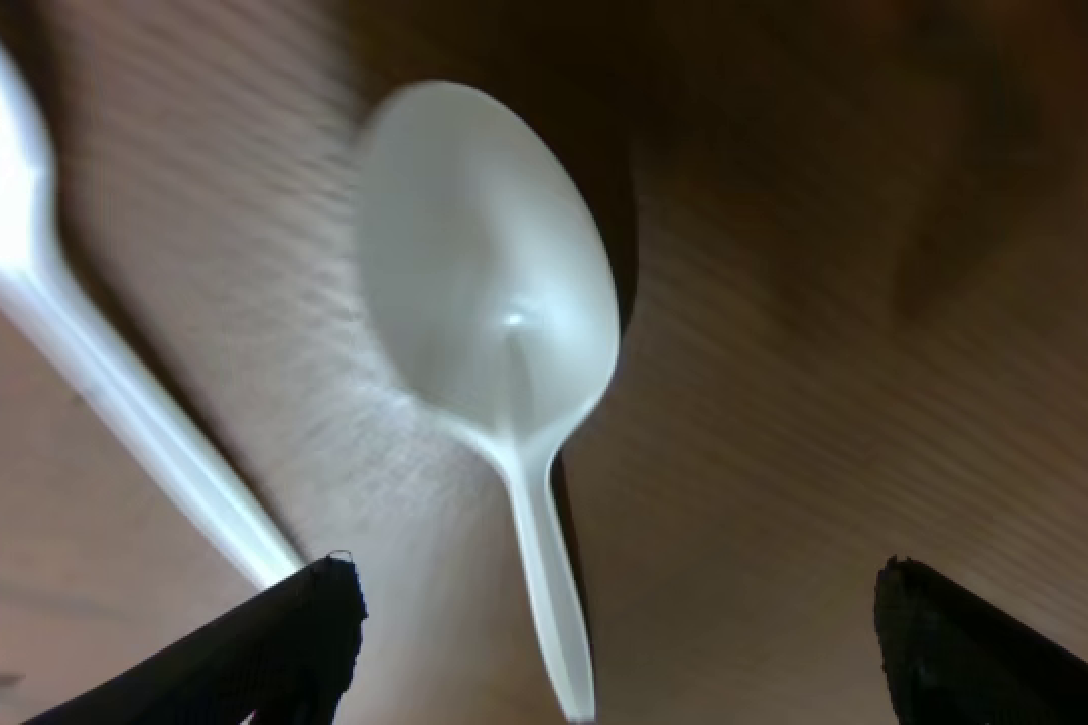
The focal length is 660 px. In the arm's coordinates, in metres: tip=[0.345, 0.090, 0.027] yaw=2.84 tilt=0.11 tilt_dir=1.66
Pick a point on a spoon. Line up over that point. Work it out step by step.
Spoon: pixel (488, 282)
Spot straight below the gripper: (599, 437)
Gap right in the image: about -0.018 m
Gap up in the image: about 0.033 m
Image right, in the arm's axes = (cos(yaw), sin(yaw)) = (cos(2.84), sin(2.84)) = (-0.955, 0.297)
Image up, in the arm's axes = (-sin(yaw), cos(yaw)) = (-0.297, -0.955)
Move = gap right * image right + gap up * image up = -0.018 * (-0.955, 0.297) + 0.033 * (-0.297, -0.955) = (0.007, -0.037) m
Goal = tip + move = (0.345, 0.090) + (0.007, -0.037) = (0.352, 0.053) m
Distance to move = sqrt(0.007^2 + (-0.037)^2) = 0.038 m
Lined up already (within 0.02 m)? 0.038 >= 0.02, so no
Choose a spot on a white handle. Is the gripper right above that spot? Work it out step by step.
White handle: pixel (35, 293)
Spot straight below the gripper: (599, 437)
Gap right in the image: about -0.093 m
Gap up in the image: about 0.032 m
Image right, in the arm's axes = (cos(yaw), sin(yaw)) = (cos(2.84), sin(2.84)) = (-0.955, 0.297)
Image up, in the arm's axes = (-sin(yaw), cos(yaw)) = (-0.297, -0.955)
Move = gap right * image right + gap up * image up = -0.093 * (-0.955, 0.297) + 0.032 * (-0.297, -0.955) = (0.079, -0.058) m
Goal = tip + move = (0.345, 0.090) + (0.079, -0.058) = (0.424, 0.032) m
Distance to move = sqrt(0.079^2 + (-0.058)^2) = 0.098 m
Lined up (within 0.02 m)? 0.098 >= 0.02, so no
